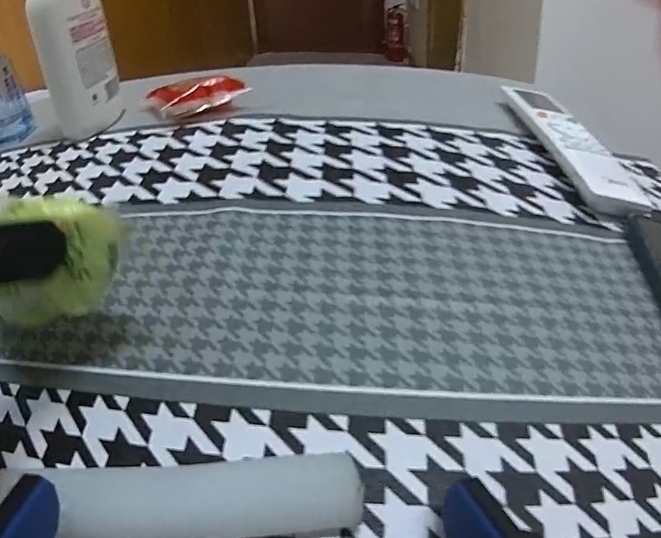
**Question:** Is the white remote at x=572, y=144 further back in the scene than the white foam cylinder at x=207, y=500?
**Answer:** Yes.

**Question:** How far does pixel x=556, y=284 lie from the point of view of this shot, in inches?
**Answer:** Its depth is about 7.6 in.

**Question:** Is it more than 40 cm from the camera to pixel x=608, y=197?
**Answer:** No.

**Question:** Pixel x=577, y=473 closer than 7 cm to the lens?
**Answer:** No.

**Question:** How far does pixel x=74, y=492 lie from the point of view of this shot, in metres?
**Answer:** 0.103 m from the camera.

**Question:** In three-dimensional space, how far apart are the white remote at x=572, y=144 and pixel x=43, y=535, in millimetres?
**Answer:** Close to 334 mm.

